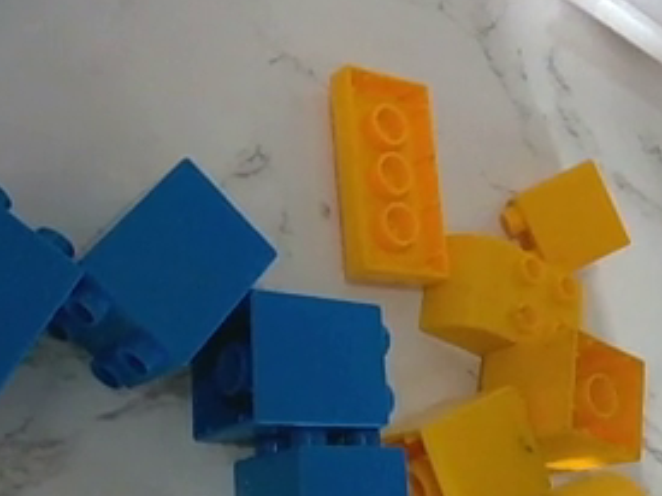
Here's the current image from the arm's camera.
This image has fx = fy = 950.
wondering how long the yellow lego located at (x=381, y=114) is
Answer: ~6.6 centimeters
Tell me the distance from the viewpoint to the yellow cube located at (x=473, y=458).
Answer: ~24.9 centimeters
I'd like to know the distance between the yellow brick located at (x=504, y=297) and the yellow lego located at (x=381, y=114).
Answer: ~6.7 centimeters
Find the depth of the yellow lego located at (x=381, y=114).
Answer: ~28.9 centimeters
